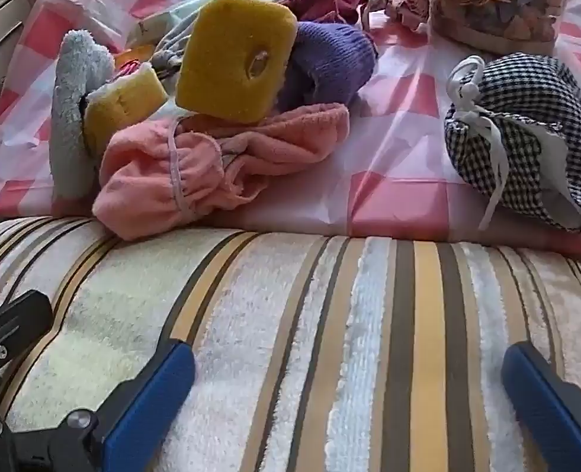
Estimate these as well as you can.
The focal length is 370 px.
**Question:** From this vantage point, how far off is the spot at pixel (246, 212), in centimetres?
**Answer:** About 20.1 centimetres.

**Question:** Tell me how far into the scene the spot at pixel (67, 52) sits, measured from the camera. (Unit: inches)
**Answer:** About 6.6 inches.

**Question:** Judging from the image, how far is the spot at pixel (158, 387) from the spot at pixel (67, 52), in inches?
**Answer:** About 7.7 inches.

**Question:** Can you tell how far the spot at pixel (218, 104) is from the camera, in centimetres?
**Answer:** About 17.6 centimetres.

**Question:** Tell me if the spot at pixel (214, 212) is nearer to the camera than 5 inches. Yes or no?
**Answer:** No.

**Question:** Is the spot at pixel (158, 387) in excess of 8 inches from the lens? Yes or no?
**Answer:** No.

